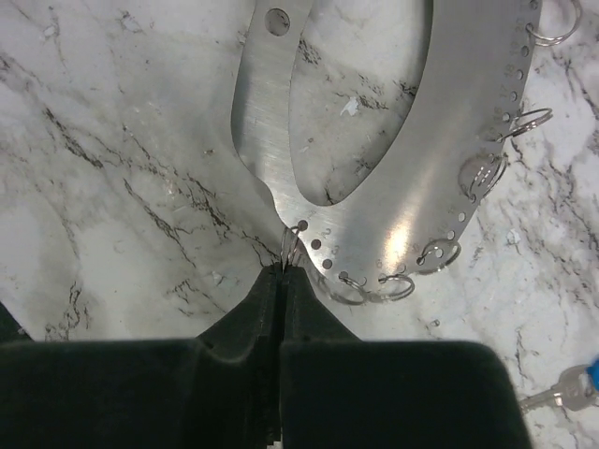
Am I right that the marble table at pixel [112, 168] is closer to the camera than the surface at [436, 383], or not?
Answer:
no
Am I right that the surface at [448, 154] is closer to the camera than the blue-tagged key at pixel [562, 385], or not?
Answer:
yes
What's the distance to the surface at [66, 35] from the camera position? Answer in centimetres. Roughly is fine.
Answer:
approximately 14 cm
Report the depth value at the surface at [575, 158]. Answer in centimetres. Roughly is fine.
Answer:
approximately 17 cm
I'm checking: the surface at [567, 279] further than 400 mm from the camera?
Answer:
no
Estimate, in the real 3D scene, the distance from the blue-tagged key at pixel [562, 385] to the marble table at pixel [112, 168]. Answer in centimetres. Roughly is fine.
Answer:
approximately 25 cm
